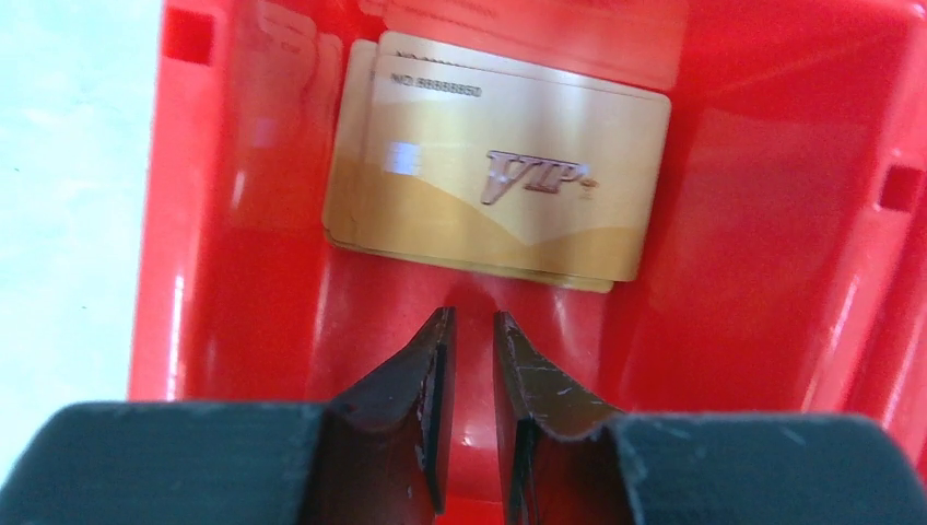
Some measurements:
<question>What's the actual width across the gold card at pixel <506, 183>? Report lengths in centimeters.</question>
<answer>5.2 centimeters</answer>
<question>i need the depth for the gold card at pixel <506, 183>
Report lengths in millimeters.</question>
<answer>133 millimeters</answer>
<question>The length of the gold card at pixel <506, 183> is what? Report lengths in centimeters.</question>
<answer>8.2 centimeters</answer>
